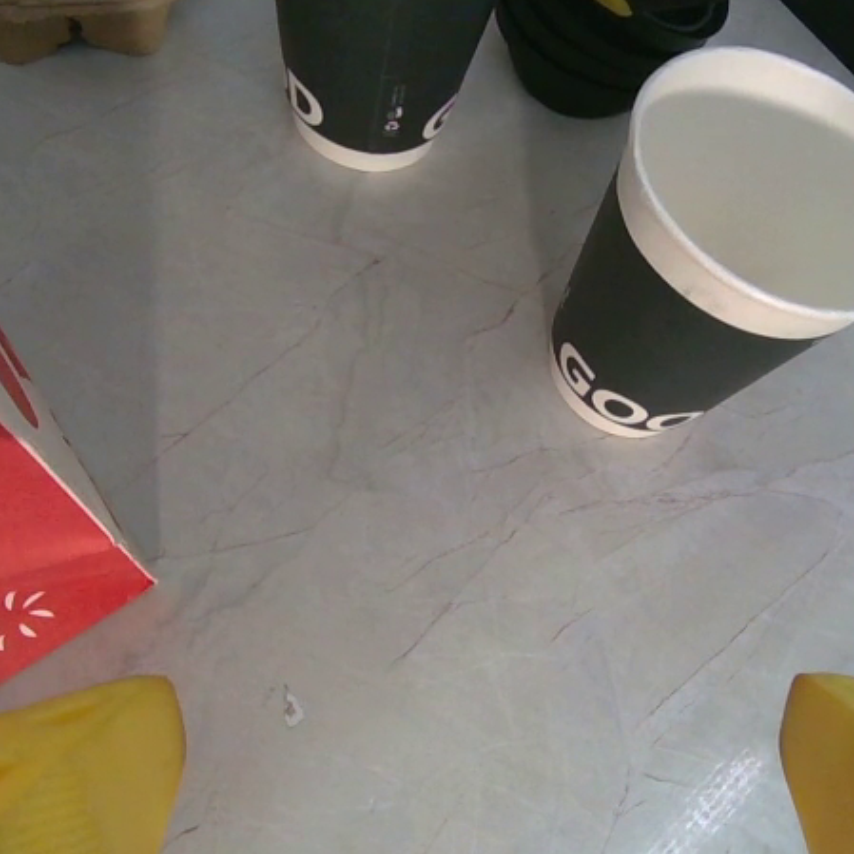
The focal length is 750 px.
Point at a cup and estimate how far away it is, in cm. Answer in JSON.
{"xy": [767, 221], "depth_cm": 22.5}
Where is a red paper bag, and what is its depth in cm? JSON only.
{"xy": [2, 554], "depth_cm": 15.4}
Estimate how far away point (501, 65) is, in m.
0.338
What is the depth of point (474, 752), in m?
0.223
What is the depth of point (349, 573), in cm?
23.5
